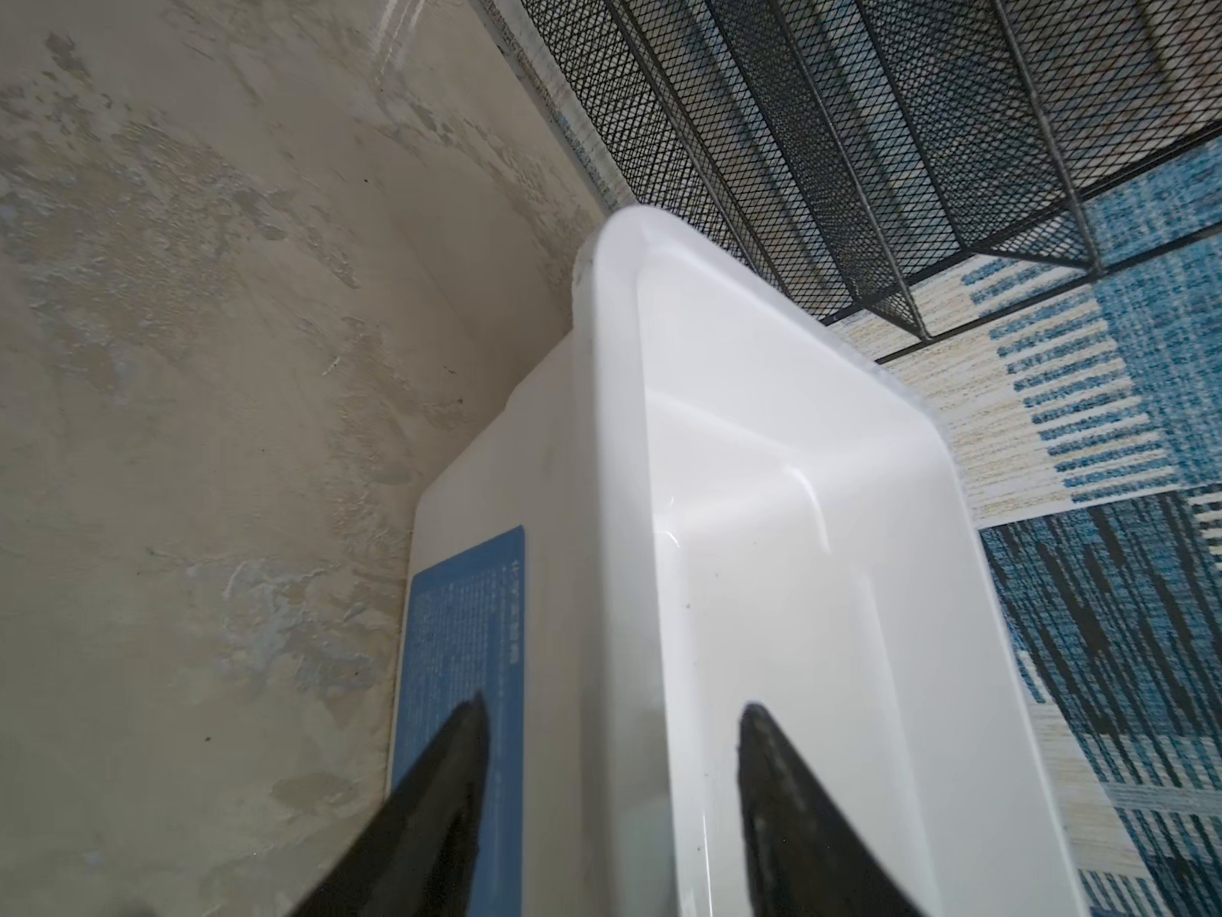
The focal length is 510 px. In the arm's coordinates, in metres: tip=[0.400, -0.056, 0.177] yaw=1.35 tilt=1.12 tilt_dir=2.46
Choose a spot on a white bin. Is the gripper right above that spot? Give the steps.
White bin: pixel (745, 552)
Spot straight below the gripper: (608, 739)
Offset right in the image ≈ 0.179 m
Offset up in the image ≈ 0.082 m
Image right, in the arm's axes = (cos(yaw), sin(yaw)) = (cos(1.35), sin(1.35)) = (0.219, 0.976)
Image up, in the arm's axes = (-sin(yaw), cos(yaw)) = (-0.976, 0.219)
Move = offset right * image right + offset up * image up = 0.179 * (0.219, 0.976) + 0.082 * (-0.976, 0.219) = (-0.041, 0.193) m
Goal = tip + move = (0.400, -0.056) + (-0.041, 0.193) = (0.359, 0.137) m
Length of the move = sqrt((-0.041)^2 + 0.193^2) = 0.197 m
Lined up (within 0.02 m)? 0.197 >= 0.02, so no
